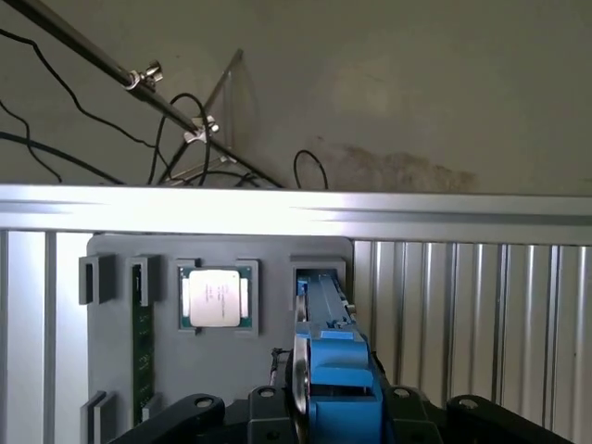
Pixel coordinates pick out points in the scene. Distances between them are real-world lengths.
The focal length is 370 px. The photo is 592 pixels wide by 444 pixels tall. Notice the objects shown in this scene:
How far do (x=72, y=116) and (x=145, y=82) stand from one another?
86.3cm

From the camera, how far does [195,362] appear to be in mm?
282

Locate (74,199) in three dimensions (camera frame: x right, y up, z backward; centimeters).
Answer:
(-17.8, 1.8, -29.0)

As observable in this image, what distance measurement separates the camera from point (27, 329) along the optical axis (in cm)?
29.3

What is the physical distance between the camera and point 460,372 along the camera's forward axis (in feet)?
0.938

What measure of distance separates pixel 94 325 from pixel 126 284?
0.043m

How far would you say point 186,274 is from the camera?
0.890 feet

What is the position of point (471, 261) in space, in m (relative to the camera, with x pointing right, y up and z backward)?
(0.138, -0.031, -0.285)

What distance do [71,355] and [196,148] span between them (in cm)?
83.3

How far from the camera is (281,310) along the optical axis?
28.0cm

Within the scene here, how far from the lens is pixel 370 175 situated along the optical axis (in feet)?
3.691

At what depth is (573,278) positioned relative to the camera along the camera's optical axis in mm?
283

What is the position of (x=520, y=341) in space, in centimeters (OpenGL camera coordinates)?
(17.7, -9.5, -28.5)

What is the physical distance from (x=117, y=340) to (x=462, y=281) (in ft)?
0.902

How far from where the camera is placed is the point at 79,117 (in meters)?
1.149

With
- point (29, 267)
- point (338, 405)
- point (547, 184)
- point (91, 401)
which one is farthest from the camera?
point (547, 184)

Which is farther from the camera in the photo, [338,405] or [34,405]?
[34,405]

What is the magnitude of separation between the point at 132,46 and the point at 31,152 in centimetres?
46.5

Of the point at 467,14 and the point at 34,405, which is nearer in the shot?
the point at 34,405

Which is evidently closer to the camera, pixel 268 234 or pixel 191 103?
pixel 268 234

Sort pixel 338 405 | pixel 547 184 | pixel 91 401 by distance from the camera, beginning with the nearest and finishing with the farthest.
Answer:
pixel 338 405
pixel 91 401
pixel 547 184

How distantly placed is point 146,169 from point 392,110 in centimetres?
78.5

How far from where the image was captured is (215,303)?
267mm
